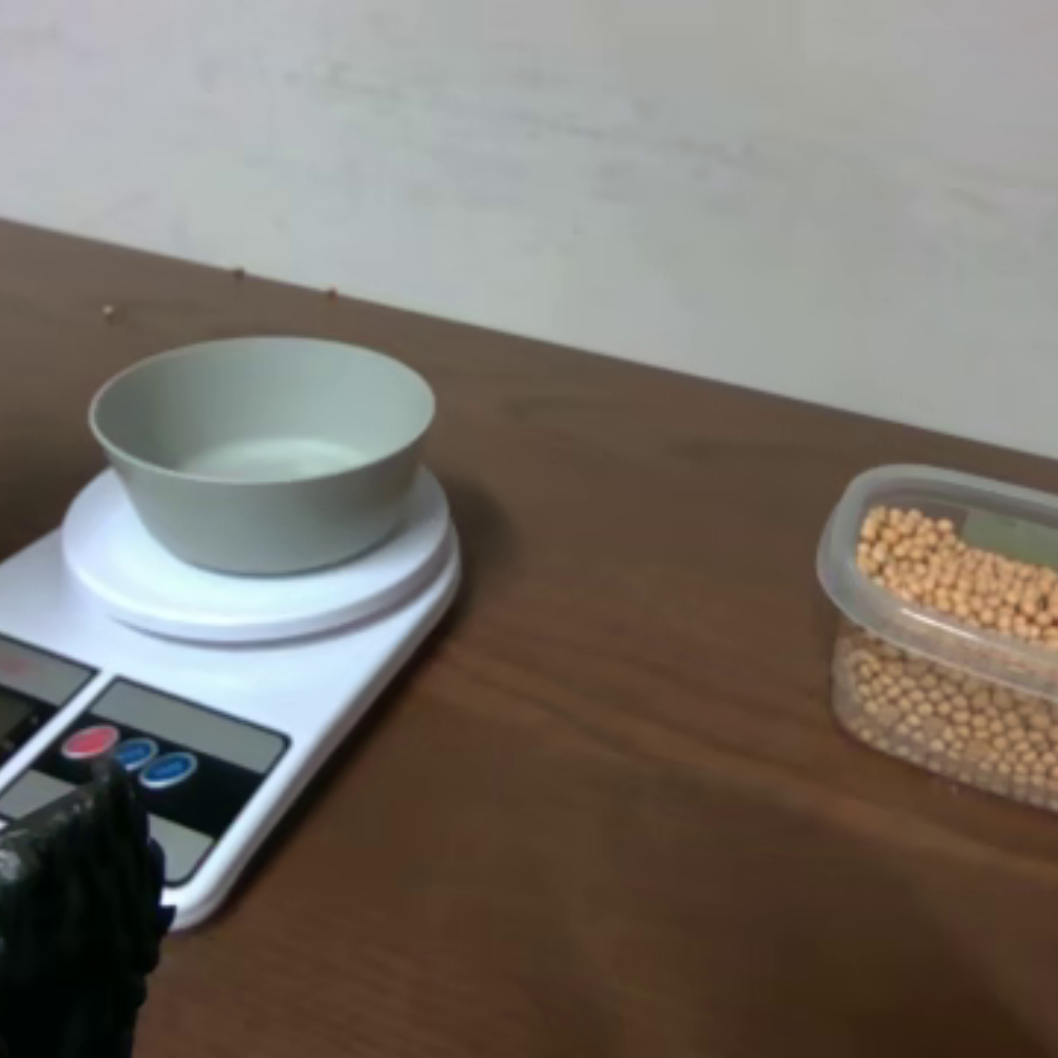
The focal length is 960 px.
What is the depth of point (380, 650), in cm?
32.6
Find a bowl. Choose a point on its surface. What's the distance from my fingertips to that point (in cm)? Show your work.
Where the fingertips would meet: pixel (609, 874), depth ≈ 9.5 cm
Bowl: pixel (257, 430), depth ≈ 39.2 cm
Ahead = object depth − fingertip depth = 39.2 − 9.5 = 29.7 cm
Right of the fingertips ≈ -14.6 cm
Down from the fingertips ≈ -7.4 cm
Straight-line distance = √(ahead² + right² + down²) = √(29.7² + (-14.6)² + (-7.4)²) = 33.9 cm
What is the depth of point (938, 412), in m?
0.600
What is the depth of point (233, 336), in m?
0.600
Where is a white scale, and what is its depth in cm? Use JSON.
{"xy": [154, 662], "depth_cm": 31.1}
